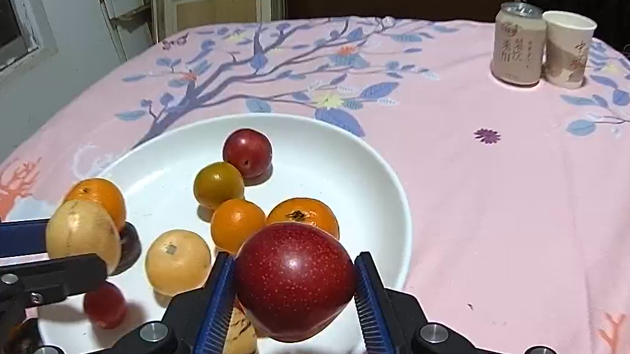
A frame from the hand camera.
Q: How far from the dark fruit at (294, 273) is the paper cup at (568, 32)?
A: 0.426 m
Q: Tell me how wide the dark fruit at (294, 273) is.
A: 0.036 m
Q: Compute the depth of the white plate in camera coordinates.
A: 0.293 m
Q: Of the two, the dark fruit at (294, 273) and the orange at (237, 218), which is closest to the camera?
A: the dark fruit
